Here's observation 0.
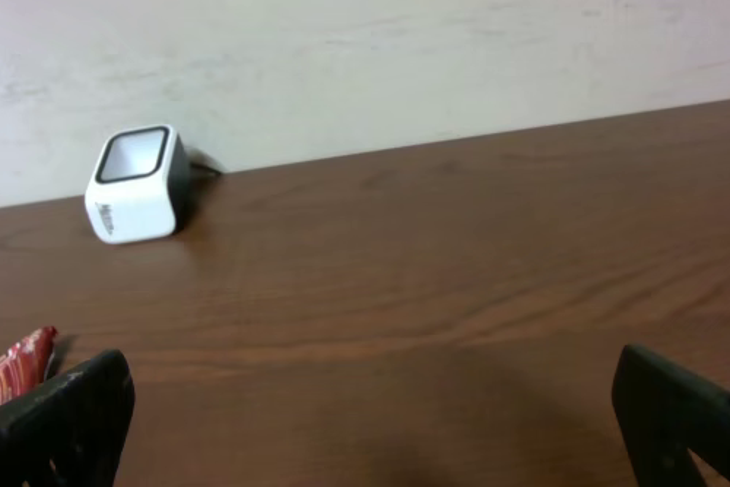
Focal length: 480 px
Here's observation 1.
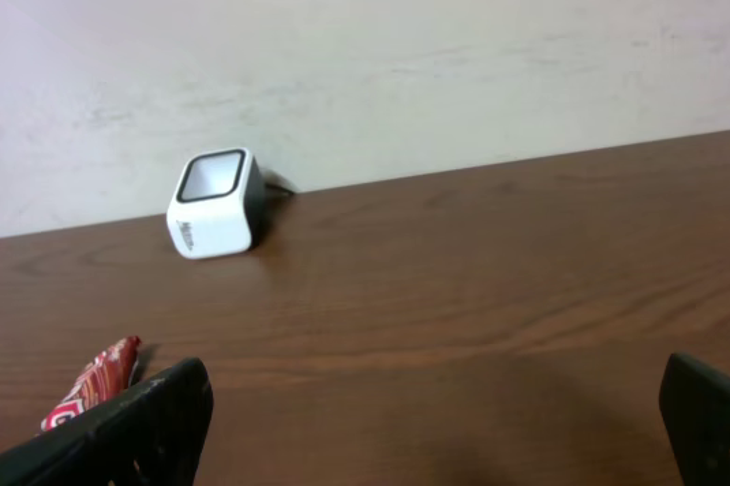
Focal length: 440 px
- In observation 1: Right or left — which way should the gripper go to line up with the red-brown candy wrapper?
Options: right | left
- left
